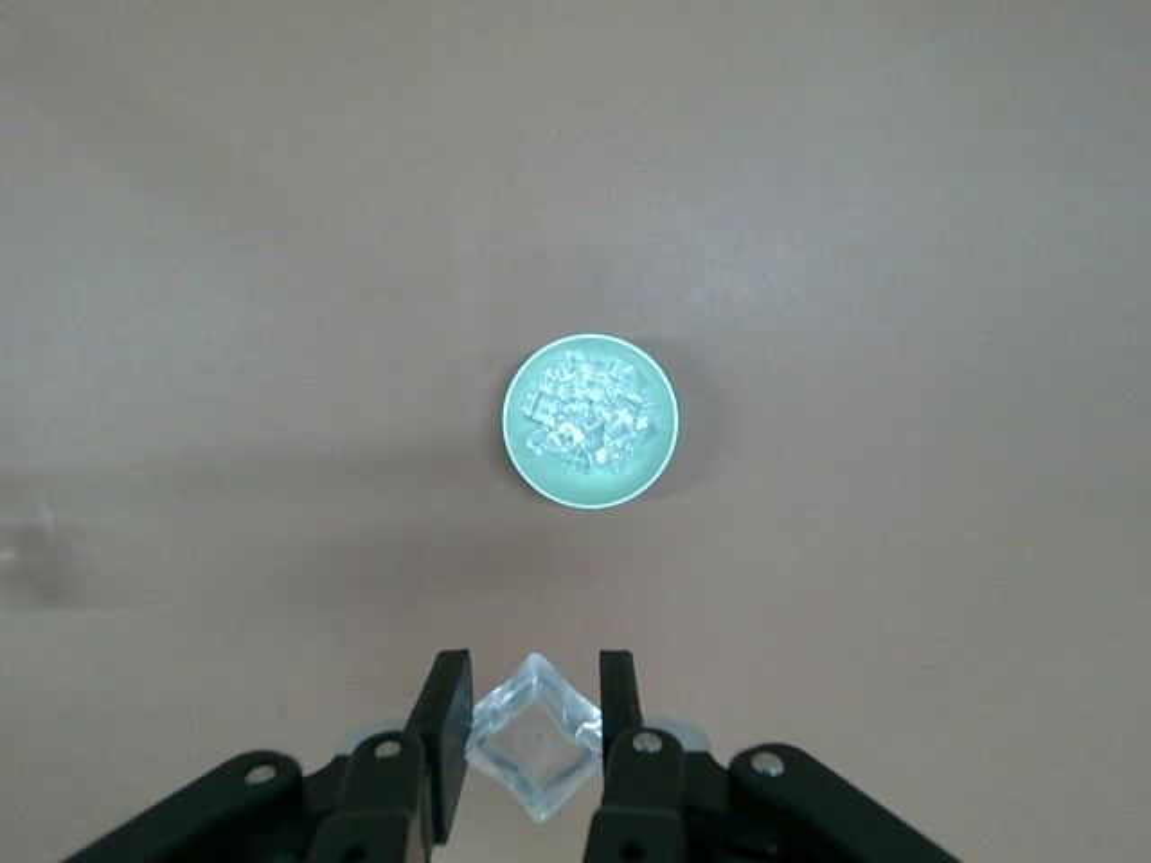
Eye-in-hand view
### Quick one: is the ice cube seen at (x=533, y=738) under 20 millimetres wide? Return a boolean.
False

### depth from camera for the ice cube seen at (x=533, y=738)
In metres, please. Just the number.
0.176

